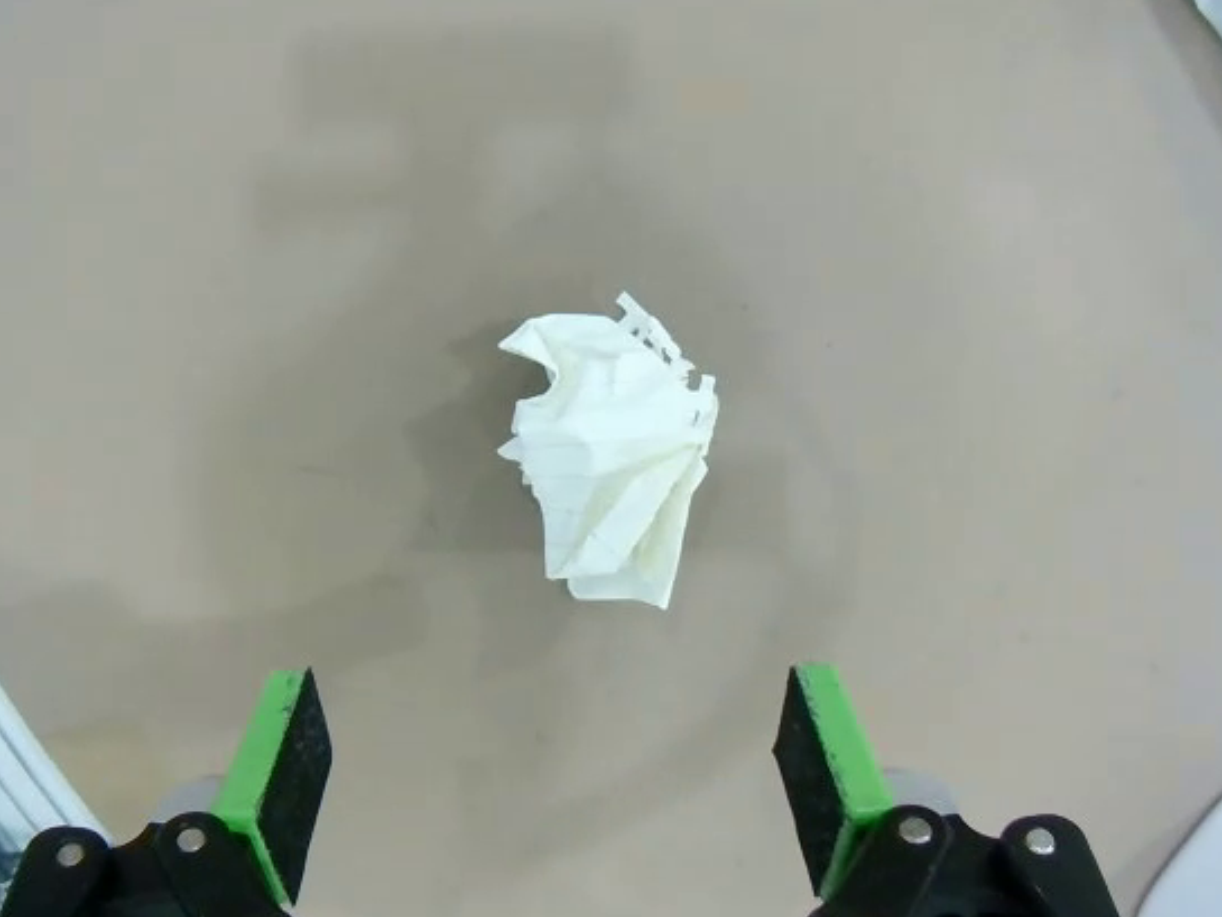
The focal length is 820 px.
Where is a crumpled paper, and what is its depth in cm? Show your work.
Pixel: (613, 478)
Edges: (498, 448), (707, 453)
Apparent size = √((707 - 498)² + (453 - 448)²) = 209 px
Real size ≈ 4.7 cm
Distance = focal length × real size / apparent size = 820 × 4.7 / 209 = 18.4 cm
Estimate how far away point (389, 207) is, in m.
0.186
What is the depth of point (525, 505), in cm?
21.2
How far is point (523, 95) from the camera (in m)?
0.182
